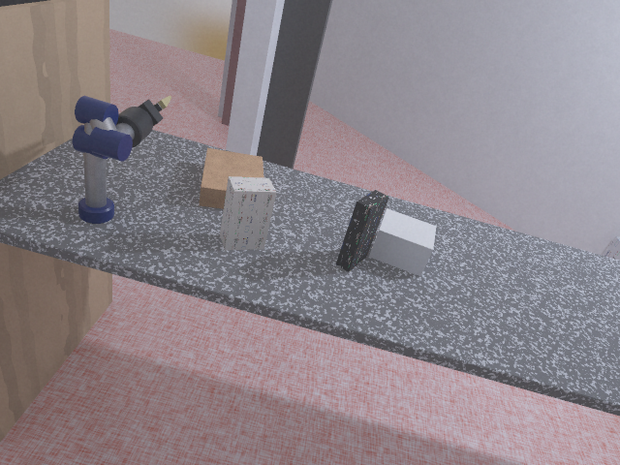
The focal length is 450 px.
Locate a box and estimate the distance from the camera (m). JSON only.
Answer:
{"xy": [361, 230], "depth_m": 1.009}

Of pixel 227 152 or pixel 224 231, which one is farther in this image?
pixel 227 152

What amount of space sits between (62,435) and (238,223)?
1010 millimetres

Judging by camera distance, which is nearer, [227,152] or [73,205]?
[73,205]

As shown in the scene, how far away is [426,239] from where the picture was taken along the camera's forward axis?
1114mm

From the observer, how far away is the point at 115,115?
922 mm

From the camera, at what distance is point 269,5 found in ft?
6.444

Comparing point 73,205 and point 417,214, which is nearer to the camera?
point 73,205

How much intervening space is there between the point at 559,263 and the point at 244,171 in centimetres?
97.6

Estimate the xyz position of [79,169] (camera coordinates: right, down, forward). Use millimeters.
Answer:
(-601, -166, 1174)

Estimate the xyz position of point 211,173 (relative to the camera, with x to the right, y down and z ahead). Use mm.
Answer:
(-261, -157, 1198)

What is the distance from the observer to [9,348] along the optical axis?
127.9 centimetres

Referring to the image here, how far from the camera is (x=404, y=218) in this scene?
1180mm

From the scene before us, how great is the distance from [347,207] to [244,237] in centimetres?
41.3

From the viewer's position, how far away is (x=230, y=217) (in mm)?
982

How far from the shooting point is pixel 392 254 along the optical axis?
3.678 feet

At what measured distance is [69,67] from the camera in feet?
3.923

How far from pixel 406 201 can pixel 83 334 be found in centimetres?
131.9
